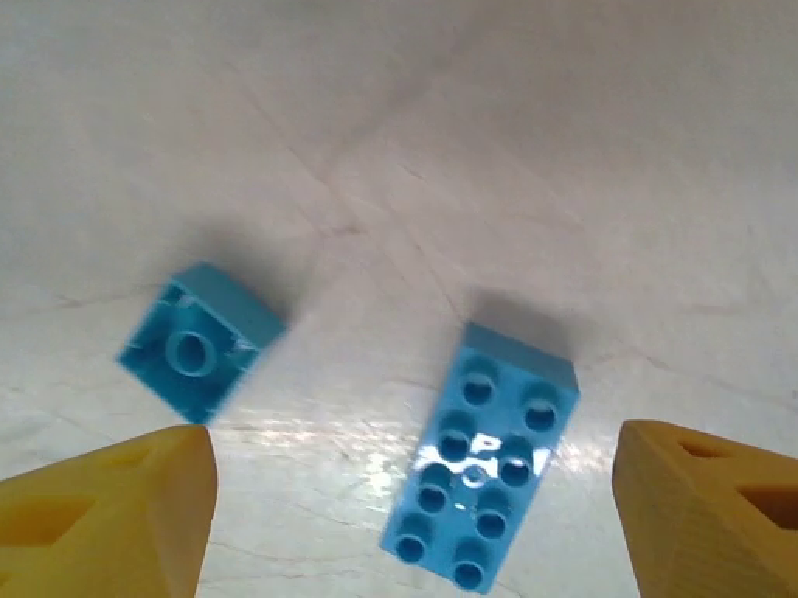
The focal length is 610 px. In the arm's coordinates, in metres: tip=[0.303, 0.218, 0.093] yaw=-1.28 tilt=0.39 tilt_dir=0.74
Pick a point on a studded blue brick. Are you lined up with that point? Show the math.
Studded blue brick: at (508, 399)
Where the gripper would land: (458, 326)
Error right in the picture ≈ 0.013 m
Error up in the picture ≈ -0.014 m
Picture right, in the arm's axes = (cos(yaw), sin(yaw)) = (cos(-1.28), sin(-1.28)) = (0.287, -0.958)
Picture up, in the arm's axes = (-sin(yaw), cos(yaw)) = (0.958, 0.287)
Move = error right × picture right + error up × picture up = 0.013 × (0.287, -0.958) + (-0.014) × (0.958, 0.287) = (-0.010, -0.016) m
Target = tip + move = (0.303, 0.218) + (-0.010, -0.016) = (0.293, 0.202) m
Length of the move = √((-0.010)² + (-0.016)²) = 0.019 m
Lined up (within 0.02 m)? 0.019 < 0.02, so yes
